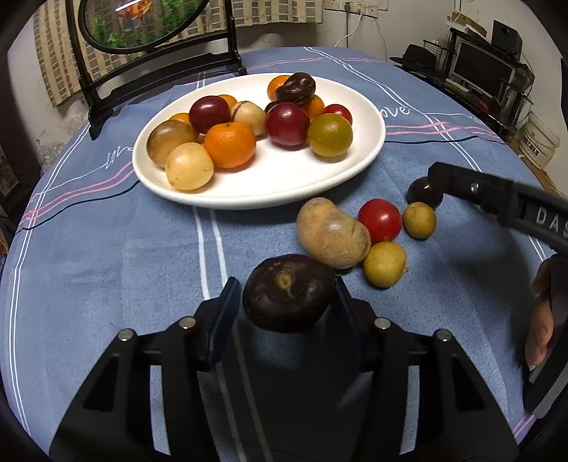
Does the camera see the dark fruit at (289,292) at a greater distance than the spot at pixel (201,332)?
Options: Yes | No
Yes
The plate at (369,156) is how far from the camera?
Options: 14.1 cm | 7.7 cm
14.1 cm
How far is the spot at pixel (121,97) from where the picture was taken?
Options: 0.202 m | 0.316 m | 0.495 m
0.316 m
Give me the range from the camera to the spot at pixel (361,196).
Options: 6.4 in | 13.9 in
6.4 in
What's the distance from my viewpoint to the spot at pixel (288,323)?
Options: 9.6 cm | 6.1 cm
9.6 cm
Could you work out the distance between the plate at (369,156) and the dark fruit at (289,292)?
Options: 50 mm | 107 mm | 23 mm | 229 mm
107 mm
